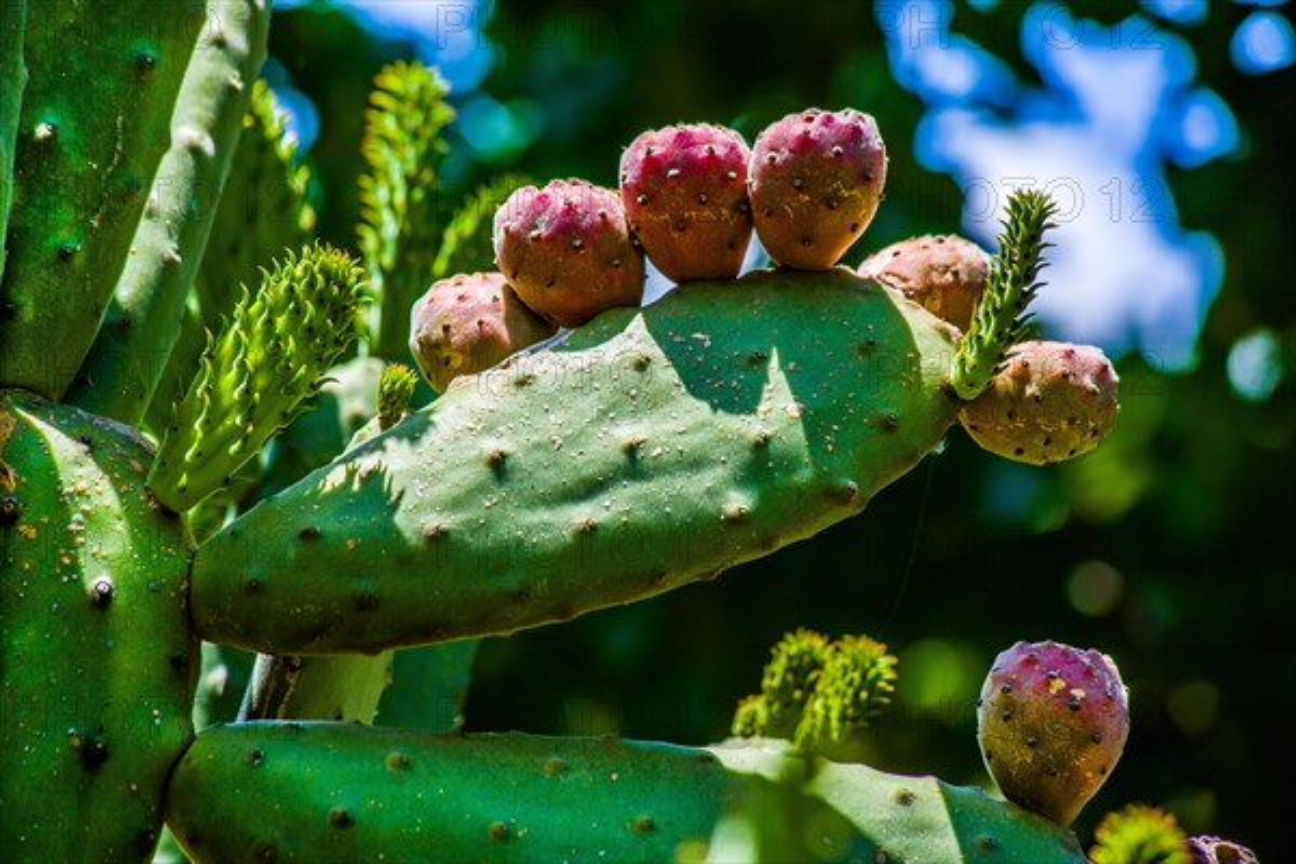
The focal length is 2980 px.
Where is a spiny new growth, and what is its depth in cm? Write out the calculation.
Pixel: (400, 191)
Endpoints: (389, 357), (409, 63)
Apparent span = √((409 - 389)² + (357 - 63)²) = 295 px
True span ≈ 13.1 cm
Depth = focal length × true span / apparent span = 2980 × 13.1 / 295 = 132.3 cm
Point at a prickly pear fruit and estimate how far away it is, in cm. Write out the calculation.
Pixel: (1053, 726)
Endpoints: (1048, 817), (1055, 642)
Apparent span = √((1055 - 1048)² + (817 - 642)²) = 175 px
True span ≈ 5.9 cm
Depth = focal length × true span / apparent span = 2980 × 5.9 / 175 = 100.5 cm
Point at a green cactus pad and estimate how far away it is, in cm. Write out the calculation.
Pixel: (595, 469)
Endpoints: (199, 612), (951, 340)
Apparent span = √((951 - 199)² + (612 - 340)²) = 800 px
True span ≈ 26.8 cm
Depth = focal length × true span / apparent span = 2980 × 26.8 / 800 = 99.8 cm
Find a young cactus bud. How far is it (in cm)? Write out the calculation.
Pixel: (258, 372)
Endpoints: (163, 502), (346, 255)
Apparent span = √((346 - 163)² + (502 - 255)²) = 307 px
True span ≈ 10.3 cm
Depth = focal length × true span / apparent span = 2980 × 10.3 / 307 = 100.0 cm
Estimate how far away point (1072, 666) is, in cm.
101.1
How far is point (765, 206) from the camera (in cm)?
105.3
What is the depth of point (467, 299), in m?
1.079
